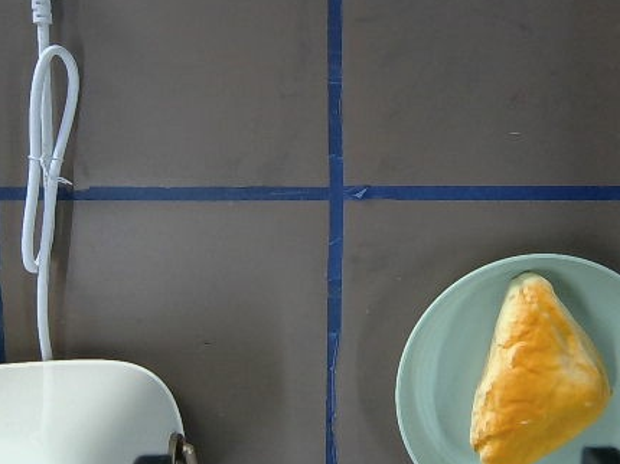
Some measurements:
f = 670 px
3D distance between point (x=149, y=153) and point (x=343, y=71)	147 mm
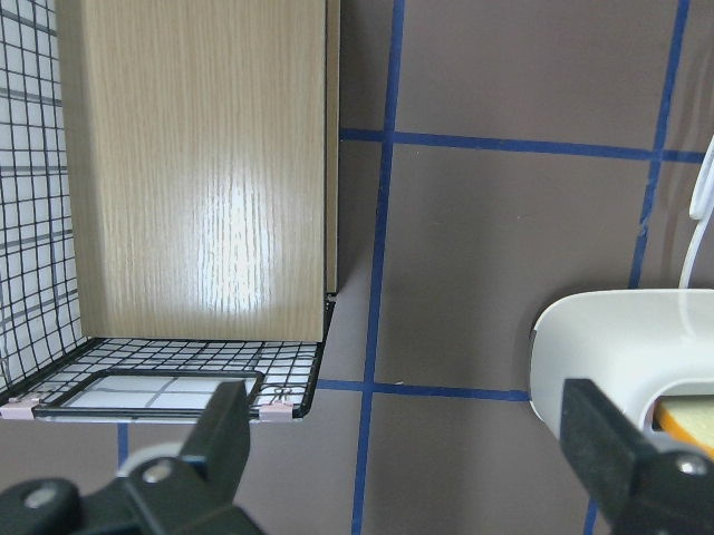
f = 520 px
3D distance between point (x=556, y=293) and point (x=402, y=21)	284 mm
